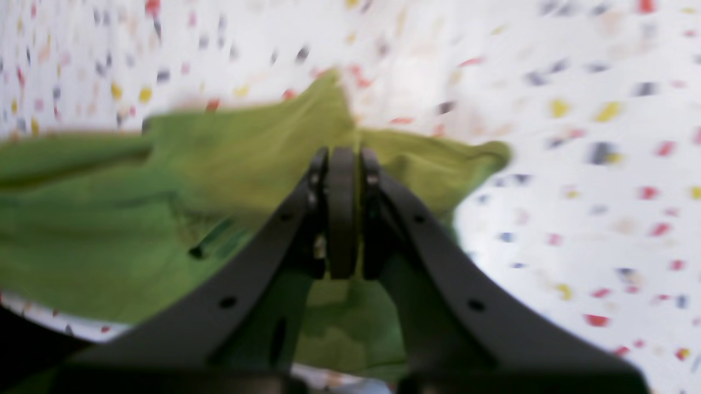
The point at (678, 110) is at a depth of 16 centimetres.
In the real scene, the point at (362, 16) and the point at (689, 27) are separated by 17 centimetres, point to point.
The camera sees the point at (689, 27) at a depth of 15 centimetres.
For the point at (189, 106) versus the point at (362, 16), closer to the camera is the point at (362, 16).
